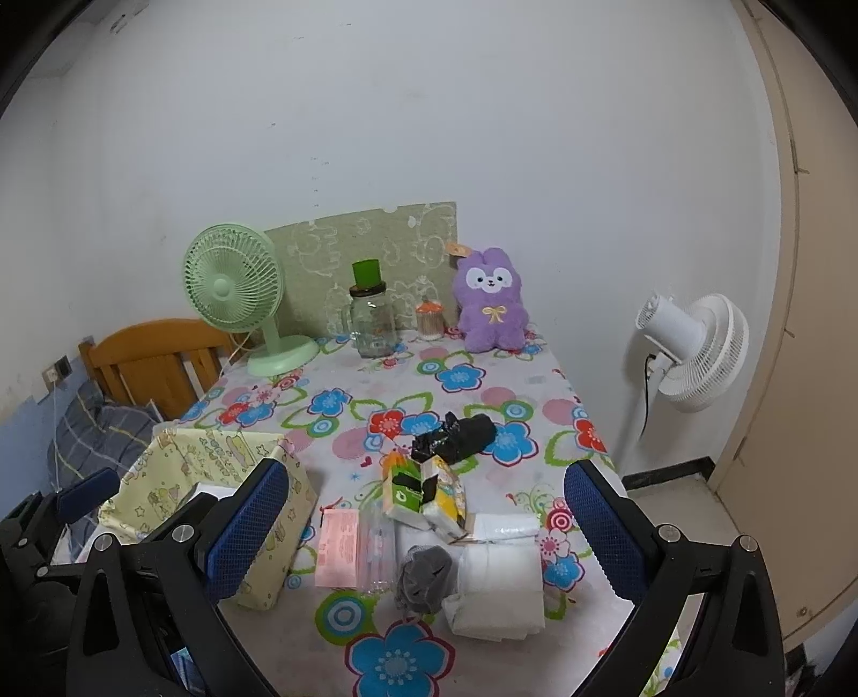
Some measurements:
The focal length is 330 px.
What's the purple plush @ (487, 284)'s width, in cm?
around 12.1cm
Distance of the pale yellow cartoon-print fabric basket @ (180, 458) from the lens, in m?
around 0.325m
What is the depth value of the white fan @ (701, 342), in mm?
around 532mm
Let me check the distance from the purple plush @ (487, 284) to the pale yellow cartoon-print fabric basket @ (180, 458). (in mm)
around 591mm
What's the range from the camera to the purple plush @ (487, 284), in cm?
around 61.9cm
